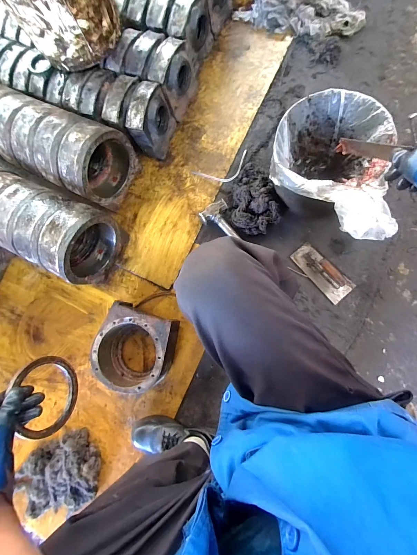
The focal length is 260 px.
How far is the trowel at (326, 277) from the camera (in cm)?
80.9
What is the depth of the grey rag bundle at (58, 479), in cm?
80.7
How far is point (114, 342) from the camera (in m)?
0.768
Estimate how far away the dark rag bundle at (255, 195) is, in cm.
87.9
